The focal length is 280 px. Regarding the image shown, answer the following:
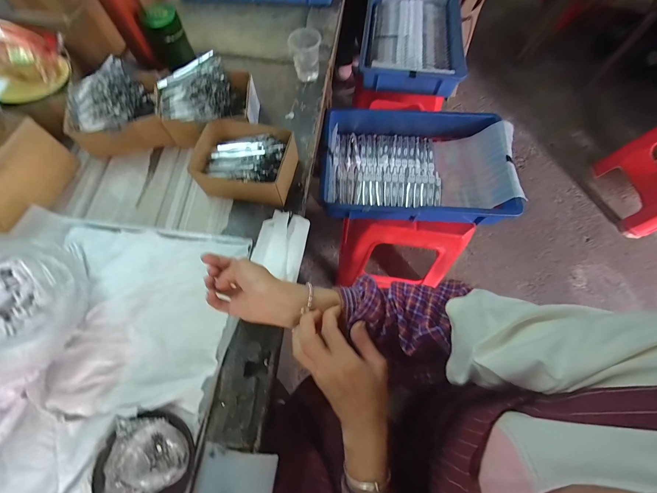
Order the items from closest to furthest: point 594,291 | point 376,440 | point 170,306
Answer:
point 376,440 → point 170,306 → point 594,291

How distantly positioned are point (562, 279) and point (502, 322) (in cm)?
101.2

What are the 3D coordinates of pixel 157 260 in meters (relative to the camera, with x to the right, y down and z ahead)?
(-0.265, 0.022, 0.430)

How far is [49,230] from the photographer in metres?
0.438

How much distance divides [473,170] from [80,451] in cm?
85.1

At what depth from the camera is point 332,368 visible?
285mm

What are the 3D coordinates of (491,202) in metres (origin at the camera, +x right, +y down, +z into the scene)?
(0.377, -0.101, 0.639)

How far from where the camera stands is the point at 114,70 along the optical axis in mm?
472

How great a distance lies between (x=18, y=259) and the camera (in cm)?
34.5

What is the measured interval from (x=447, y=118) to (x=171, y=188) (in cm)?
64.3

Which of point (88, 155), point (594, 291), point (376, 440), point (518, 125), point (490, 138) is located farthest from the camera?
point (518, 125)

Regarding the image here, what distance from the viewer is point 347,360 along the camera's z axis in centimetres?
28.6

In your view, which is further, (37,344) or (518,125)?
(518,125)

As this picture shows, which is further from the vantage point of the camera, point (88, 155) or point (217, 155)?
point (88, 155)

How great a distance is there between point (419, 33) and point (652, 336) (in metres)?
0.930

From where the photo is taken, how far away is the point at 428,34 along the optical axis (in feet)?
2.662

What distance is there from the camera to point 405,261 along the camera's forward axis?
3.488 feet

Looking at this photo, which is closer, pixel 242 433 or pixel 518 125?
pixel 242 433

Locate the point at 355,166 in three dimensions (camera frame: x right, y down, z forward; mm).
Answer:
(66, -192, 665)

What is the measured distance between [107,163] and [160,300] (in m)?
0.310

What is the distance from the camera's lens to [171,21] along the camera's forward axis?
514mm

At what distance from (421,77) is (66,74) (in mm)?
772

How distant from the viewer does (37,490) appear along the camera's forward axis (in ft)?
1.022
